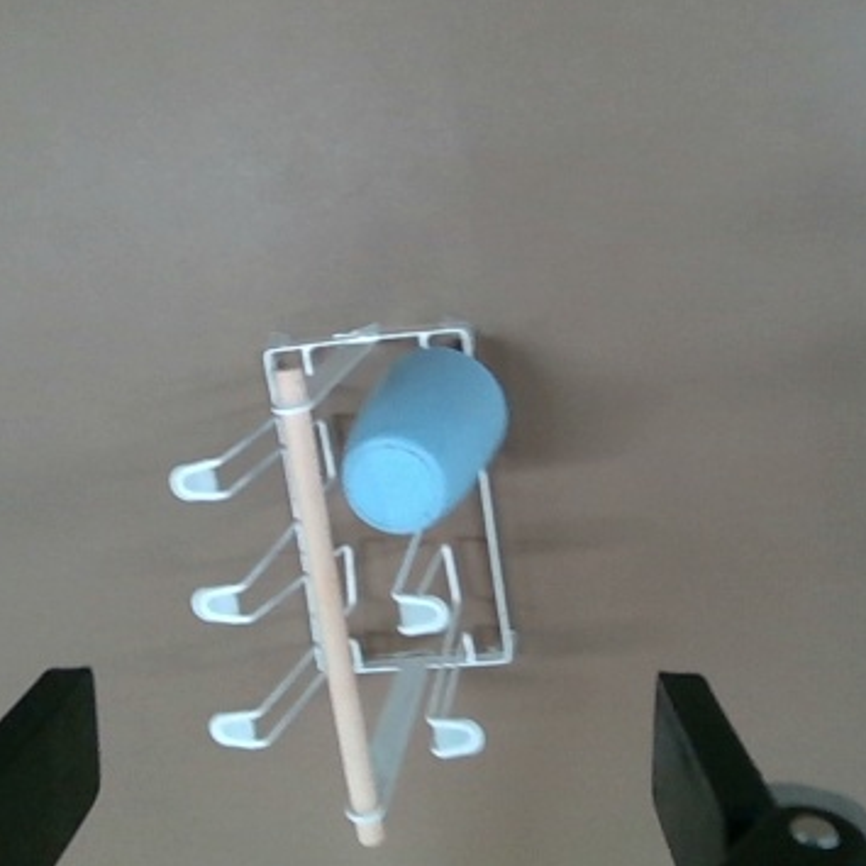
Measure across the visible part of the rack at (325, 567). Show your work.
Physical size ~ 29.6 cm
Edges: (313, 340), (380, 843)
Size in pixels = sqrt((380 - 313)**2 + (843 - 340)**2) = 507 px
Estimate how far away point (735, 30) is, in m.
0.538
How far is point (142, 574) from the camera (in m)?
0.666
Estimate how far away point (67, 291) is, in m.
0.629
